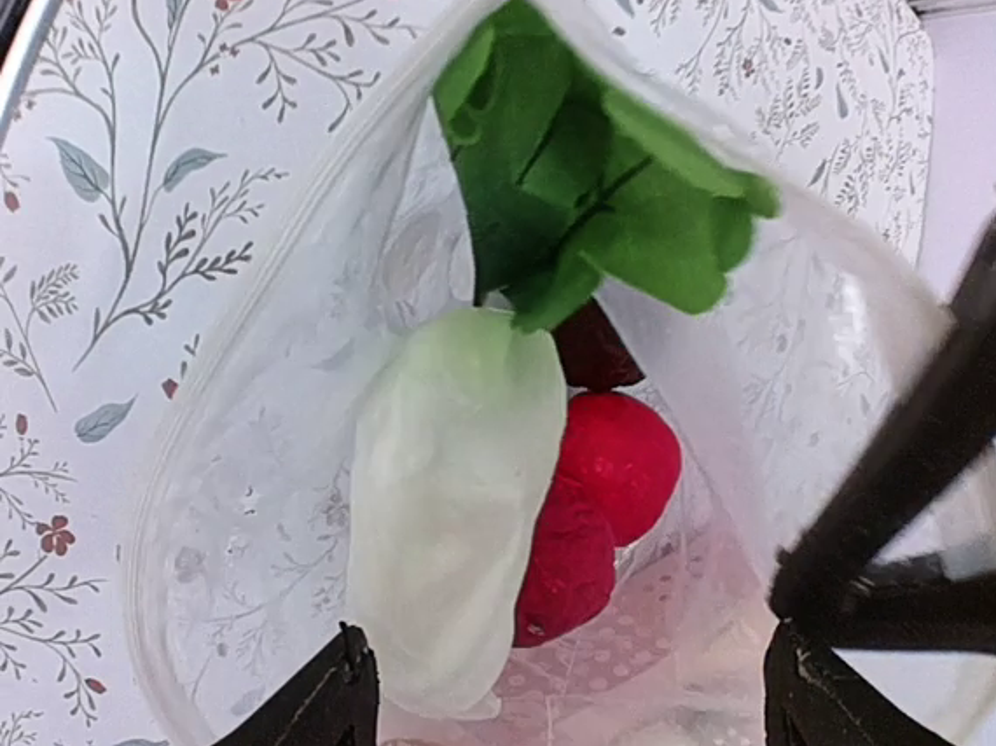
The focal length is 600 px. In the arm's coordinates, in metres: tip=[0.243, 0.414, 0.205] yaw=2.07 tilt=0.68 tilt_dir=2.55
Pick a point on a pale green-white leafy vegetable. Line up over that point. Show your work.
Pale green-white leafy vegetable: pixel (446, 504)
Going straight down, the gripper lands at: (434, 539)
Gap right in the picture ≈ 0.003 m
Gap up in the picture ≈ 0.010 m
Picture right, in the arm's axes = (cos(yaw), sin(yaw)) = (cos(2.07), sin(2.07)) = (-0.479, 0.878)
Picture up, in the arm's axes = (-sin(yaw), cos(yaw)) = (-0.878, -0.479)
Move = gap right × picture right + gap up × picture up = 0.003 × (-0.479, 0.878) + 0.010 × (-0.878, -0.479) = (-0.010, -0.002) m
Target = tip + move = (0.243, 0.414) + (-0.010, -0.002) = (0.233, 0.412) m
Length of the move = √((-0.010)² + (-0.002)²) = 0.010 m
Lined up before the move (within 0.02 m)? 0.010 < 0.02, so yes
